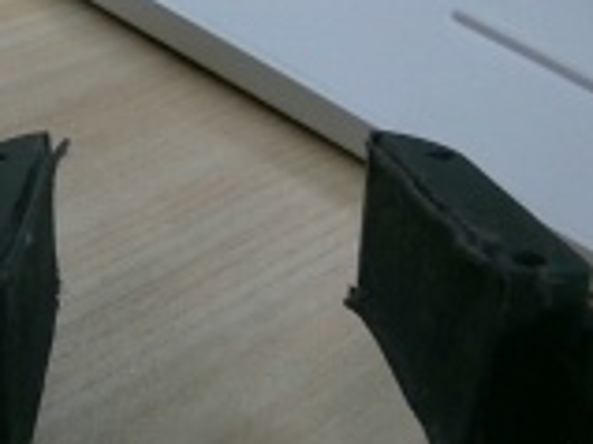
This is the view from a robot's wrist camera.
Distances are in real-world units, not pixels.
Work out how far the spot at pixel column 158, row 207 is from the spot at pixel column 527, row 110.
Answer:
74 mm
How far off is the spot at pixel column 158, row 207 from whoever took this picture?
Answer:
137 mm
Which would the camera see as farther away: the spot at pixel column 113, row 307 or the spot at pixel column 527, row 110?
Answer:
the spot at pixel column 527, row 110
